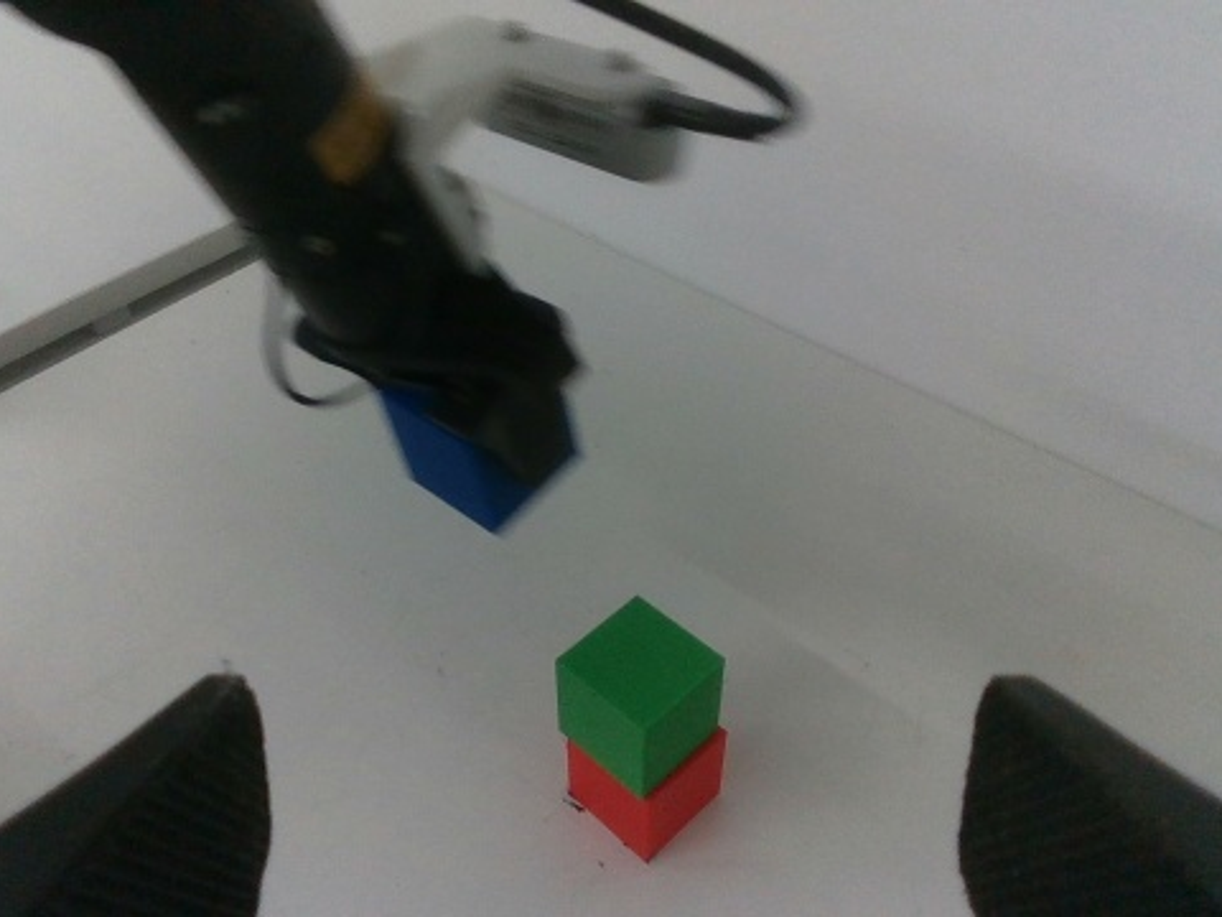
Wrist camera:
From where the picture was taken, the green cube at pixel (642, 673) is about 46 cm away.
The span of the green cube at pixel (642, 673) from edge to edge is 6 cm.
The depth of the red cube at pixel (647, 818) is 48 cm.
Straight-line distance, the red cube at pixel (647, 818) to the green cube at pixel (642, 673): 7 cm.
